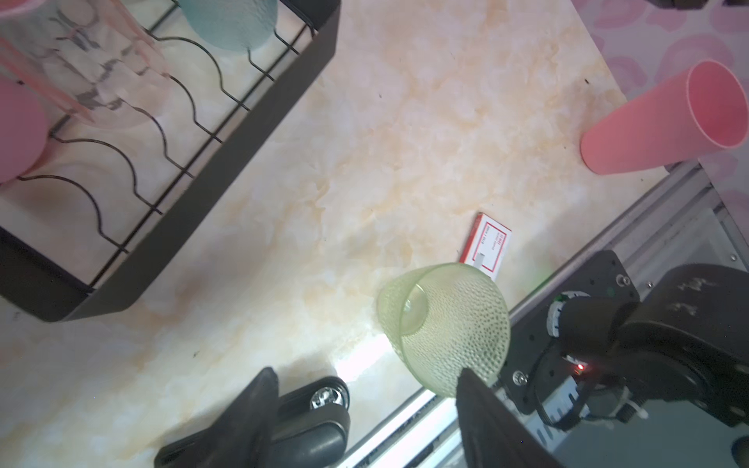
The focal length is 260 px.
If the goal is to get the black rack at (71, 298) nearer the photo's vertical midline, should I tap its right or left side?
Left.
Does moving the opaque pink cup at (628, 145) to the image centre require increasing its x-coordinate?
No.
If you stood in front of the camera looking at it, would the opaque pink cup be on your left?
Yes.
